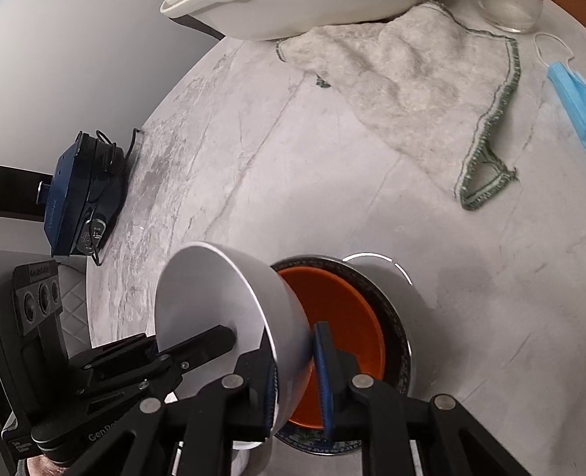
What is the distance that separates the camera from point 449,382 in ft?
0.509

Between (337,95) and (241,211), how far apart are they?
0.164m

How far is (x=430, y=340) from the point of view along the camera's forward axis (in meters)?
0.170

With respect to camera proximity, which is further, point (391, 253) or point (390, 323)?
point (391, 253)

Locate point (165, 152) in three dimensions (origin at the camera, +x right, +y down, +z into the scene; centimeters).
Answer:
(-23.6, -16.4, 44.9)

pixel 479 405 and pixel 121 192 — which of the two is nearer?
pixel 479 405

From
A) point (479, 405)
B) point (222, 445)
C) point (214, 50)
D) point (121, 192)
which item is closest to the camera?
point (222, 445)

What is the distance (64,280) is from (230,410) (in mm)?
1430

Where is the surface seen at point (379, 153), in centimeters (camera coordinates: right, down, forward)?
(7.3, -7.3, 21.6)

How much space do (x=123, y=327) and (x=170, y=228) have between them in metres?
0.282

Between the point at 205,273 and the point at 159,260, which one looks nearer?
the point at 205,273

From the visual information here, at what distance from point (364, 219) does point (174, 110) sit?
45.6 cm

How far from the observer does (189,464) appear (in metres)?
0.042

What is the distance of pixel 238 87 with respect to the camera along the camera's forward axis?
1.144ft

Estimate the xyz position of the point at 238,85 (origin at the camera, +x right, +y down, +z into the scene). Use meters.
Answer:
(-0.079, -0.226, 0.350)

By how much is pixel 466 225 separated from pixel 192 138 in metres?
0.395

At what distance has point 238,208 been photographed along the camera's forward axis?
0.304 m

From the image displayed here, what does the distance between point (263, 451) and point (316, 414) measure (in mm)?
147

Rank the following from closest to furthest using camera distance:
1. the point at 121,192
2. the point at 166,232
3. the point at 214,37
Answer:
the point at 166,232 → the point at 121,192 → the point at 214,37

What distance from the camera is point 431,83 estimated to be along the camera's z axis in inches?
6.97

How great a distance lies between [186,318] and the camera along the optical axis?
0.547ft

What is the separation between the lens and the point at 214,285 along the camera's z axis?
16.5cm

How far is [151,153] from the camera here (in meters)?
0.495
